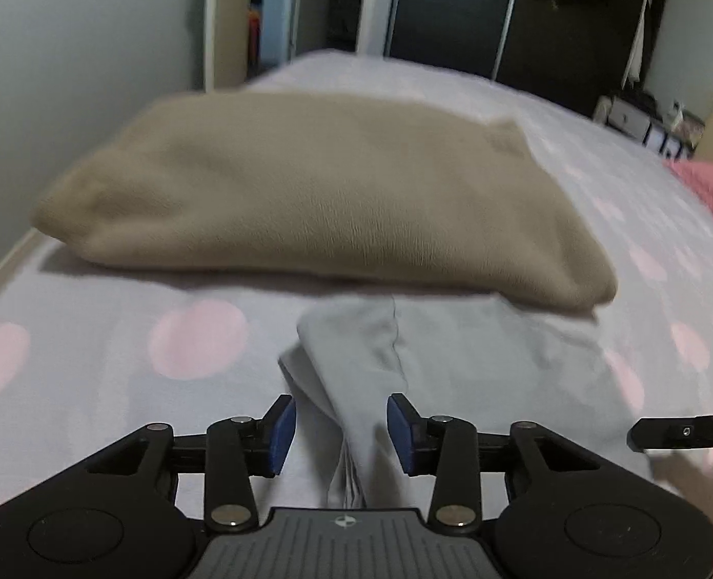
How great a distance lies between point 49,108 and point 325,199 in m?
1.250

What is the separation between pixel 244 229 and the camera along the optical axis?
0.270 meters

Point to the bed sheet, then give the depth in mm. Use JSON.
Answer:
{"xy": [86, 380], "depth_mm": 206}

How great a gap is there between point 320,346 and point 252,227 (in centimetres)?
12.5

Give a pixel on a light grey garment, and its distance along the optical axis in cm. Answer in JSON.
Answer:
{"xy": [470, 358], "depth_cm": 22.9}

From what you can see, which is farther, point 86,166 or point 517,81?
point 517,81

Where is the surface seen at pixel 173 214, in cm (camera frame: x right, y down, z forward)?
(-14.5, -6.1, 27.4)

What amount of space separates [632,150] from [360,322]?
1600 mm

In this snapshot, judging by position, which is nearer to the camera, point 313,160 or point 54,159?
point 313,160

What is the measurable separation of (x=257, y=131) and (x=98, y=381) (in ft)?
0.843

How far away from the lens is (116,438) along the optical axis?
0.605 feet

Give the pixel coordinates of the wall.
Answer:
(8, 98)

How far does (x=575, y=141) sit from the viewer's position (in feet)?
2.984

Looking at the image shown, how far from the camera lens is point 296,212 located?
272 mm

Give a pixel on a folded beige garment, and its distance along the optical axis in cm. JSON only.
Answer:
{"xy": [321, 189], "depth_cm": 28.1}

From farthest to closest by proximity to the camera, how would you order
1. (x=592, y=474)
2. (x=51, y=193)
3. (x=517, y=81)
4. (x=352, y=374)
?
1. (x=517, y=81)
2. (x=51, y=193)
3. (x=352, y=374)
4. (x=592, y=474)

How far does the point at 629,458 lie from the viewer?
0.194 metres

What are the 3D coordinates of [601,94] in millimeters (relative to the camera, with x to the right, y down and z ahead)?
(1727, -1396, 1998)

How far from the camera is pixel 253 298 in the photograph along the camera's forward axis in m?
0.279

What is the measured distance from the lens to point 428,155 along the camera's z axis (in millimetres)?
341

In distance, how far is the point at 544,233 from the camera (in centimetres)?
31.1
